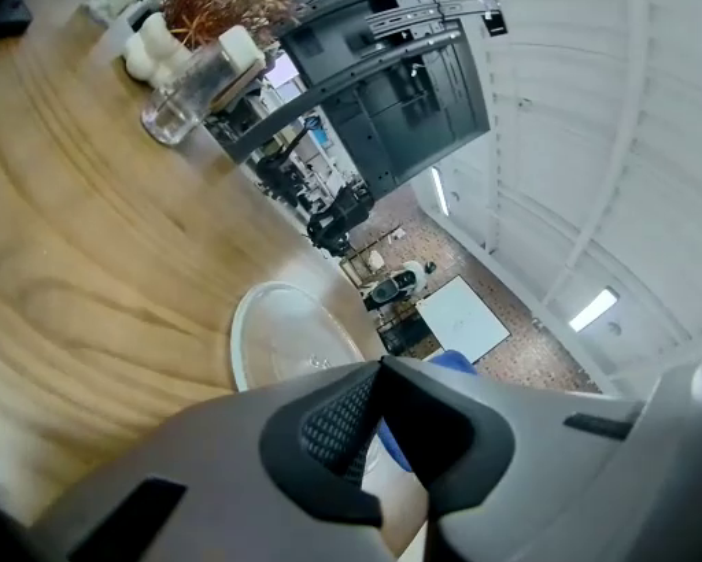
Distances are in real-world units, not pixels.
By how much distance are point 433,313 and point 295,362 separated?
3.042 meters

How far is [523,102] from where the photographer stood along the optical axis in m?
1.177

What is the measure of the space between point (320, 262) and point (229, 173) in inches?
11.00

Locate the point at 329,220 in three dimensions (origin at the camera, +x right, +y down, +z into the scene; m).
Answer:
(-0.251, -0.692, 2.304)

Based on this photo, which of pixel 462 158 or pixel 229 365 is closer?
pixel 229 365

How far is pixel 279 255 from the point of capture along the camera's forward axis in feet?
1.129

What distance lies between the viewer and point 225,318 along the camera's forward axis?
0.591 ft

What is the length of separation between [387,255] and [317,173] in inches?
88.03

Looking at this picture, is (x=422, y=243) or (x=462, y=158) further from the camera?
(x=422, y=243)

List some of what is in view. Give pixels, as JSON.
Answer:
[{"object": "glass plate", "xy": [284, 331]}]

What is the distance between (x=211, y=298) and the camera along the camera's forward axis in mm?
177

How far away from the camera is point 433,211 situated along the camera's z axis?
412.6 centimetres

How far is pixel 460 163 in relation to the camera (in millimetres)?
2896

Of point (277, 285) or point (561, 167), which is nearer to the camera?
point (277, 285)

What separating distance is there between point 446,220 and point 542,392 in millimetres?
4577

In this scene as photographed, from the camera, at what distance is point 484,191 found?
2.761 metres

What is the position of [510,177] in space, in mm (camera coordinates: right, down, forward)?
(2125, -1382, 2090)

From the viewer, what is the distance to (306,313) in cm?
30.1
